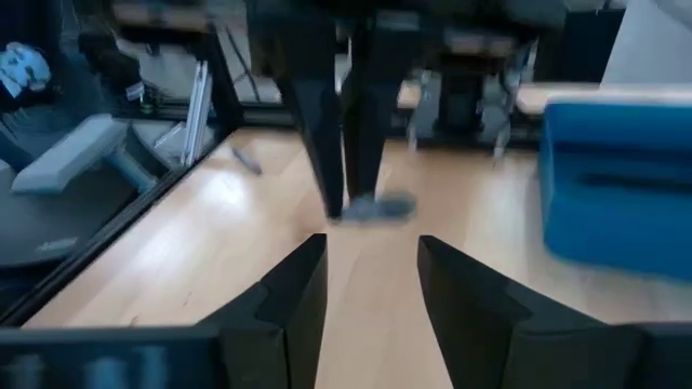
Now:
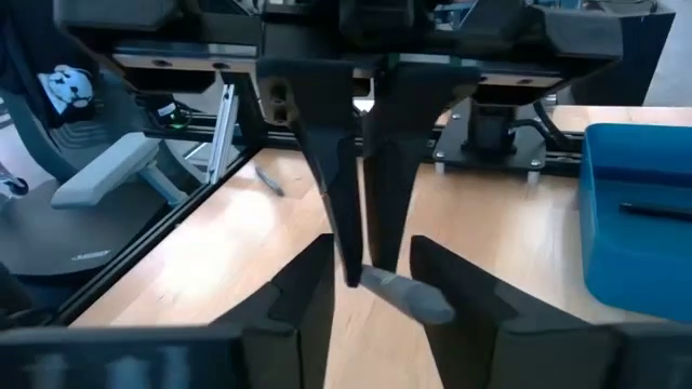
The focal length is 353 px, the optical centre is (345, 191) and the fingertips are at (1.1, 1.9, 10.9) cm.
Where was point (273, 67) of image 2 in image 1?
[264, 20]
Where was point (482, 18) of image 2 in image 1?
out of view
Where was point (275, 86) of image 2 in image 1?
[265, 39]
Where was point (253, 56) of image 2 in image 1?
[248, 13]
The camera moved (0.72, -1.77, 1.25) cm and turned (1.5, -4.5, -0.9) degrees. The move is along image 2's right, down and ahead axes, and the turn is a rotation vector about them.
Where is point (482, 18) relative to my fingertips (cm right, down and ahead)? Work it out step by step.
Same point in image 1: out of view, so can't triangulate
Depth by eye ≈ 12.9 cm
Right of the camera = (x - centre x) × depth / focal length = (482 - 345) × 12.9 / 353 = 5.0 cm
Down from the camera = (y - centre y) × depth / focal length = (18 - 191) × 12.9 / 353 = -6.3 cm
Offset = (right, down, depth) - fingertips = (5.0, -6.3, 12.9) - (1.1, 1.9, 10.9) = (3.9, -8.2, 2.0) cm
If I closed now, would that point be between the fingertips? no
